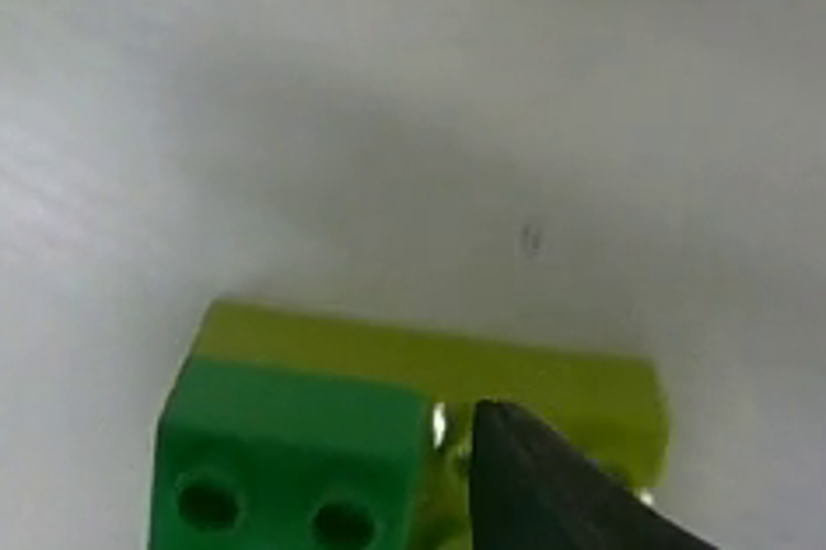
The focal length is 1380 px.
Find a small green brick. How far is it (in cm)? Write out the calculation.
Location: (285, 499)
Edge pixels: (155, 495), (408, 534)
Apparent span = √((408 − 155)² + (534 − 495)²) = 256 px
Actual span ≈ 3.1 cm
Distance = focal length × actual span ÷ apparent span = 1380 × 3.1 ÷ 256 = 16.7 cm
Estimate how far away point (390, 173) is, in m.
0.188
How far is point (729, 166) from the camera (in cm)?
18.1
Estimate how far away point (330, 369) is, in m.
0.183
